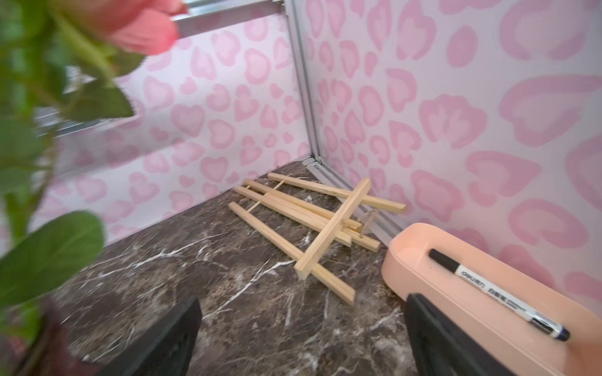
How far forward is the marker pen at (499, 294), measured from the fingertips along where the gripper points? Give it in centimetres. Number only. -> 11.8
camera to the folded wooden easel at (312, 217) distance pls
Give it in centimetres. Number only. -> 40.2
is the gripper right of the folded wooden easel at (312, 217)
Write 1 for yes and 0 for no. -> 0
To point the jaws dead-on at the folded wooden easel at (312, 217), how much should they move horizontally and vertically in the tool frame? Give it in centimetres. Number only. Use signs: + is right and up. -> 2.3, -13.8
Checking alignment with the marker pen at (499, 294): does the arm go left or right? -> right
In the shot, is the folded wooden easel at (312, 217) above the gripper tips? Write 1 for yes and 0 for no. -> 1
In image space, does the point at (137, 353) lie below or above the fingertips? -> below
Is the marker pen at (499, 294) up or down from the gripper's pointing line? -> down
